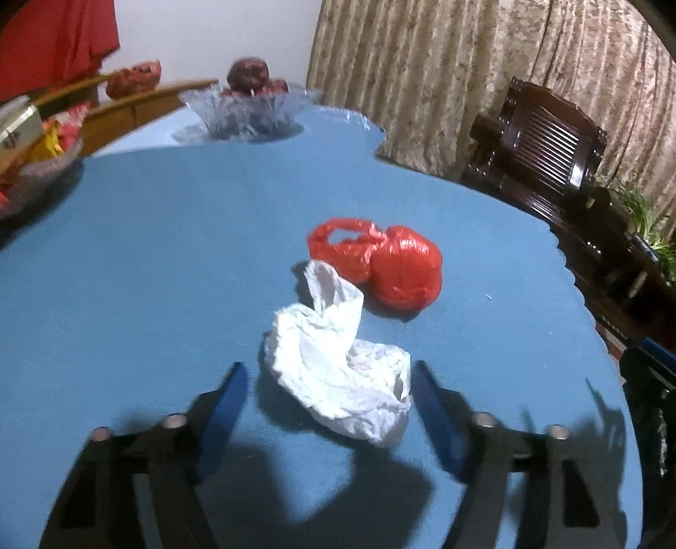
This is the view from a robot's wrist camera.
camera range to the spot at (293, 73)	177.4 centimeters
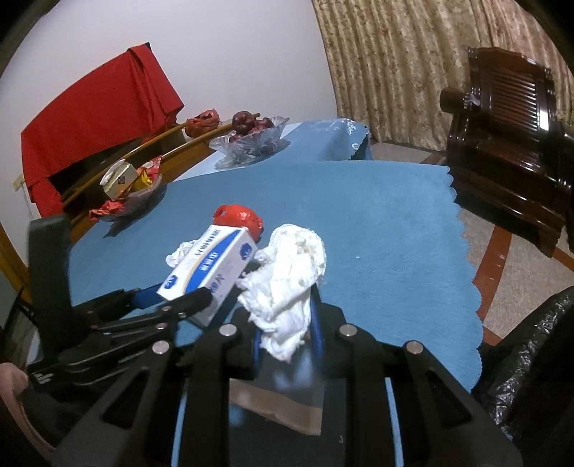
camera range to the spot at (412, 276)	19.3 centimeters
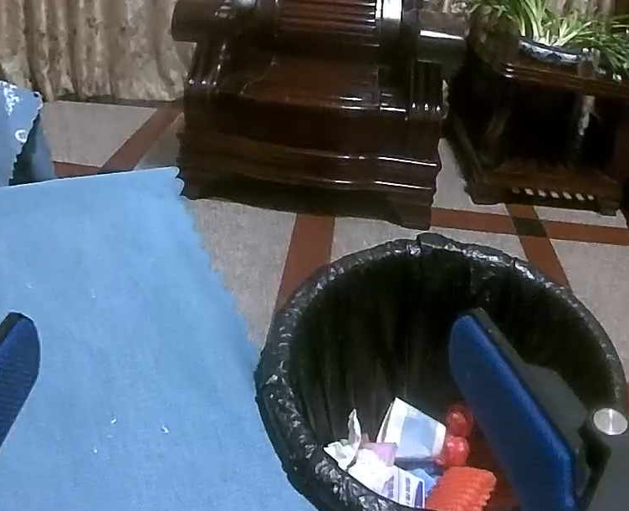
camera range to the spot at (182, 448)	37.0 centimeters
